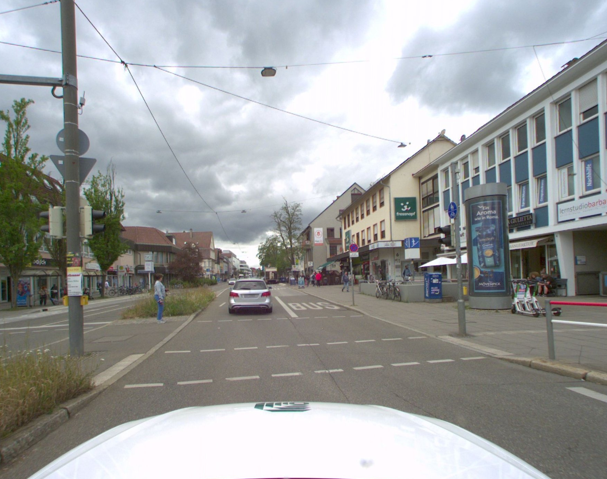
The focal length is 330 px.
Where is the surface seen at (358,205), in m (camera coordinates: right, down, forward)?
(6.36, -3.91, 41.33)

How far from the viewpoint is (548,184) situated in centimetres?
1803

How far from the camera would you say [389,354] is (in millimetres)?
6249

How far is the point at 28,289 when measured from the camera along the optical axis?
71.0ft

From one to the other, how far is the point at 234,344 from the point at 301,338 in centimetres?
166

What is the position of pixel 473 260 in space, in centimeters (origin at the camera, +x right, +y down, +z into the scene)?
(662, 87, 1372)

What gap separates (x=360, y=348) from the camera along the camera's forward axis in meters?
6.78

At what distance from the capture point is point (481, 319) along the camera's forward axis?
422 inches

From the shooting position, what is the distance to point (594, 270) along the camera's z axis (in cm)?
1717

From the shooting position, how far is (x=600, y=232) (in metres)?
17.5

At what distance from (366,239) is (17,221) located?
101 ft

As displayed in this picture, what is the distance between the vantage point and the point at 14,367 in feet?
9.90

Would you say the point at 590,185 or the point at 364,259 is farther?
the point at 364,259

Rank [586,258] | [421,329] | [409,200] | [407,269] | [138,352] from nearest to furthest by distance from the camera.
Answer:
[138,352] < [421,329] < [586,258] < [407,269] < [409,200]

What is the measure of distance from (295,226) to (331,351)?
52.6 m

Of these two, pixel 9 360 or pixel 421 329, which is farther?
pixel 421 329

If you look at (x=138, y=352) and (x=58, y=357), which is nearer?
(x=58, y=357)

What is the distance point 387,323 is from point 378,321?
48 centimetres

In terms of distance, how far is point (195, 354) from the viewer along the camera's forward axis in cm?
622

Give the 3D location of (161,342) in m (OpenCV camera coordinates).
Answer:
(-3.26, 2.31, 7.20)

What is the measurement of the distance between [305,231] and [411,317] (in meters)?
57.0

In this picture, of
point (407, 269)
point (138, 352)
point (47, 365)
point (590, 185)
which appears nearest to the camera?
point (47, 365)

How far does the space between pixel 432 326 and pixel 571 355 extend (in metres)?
3.83
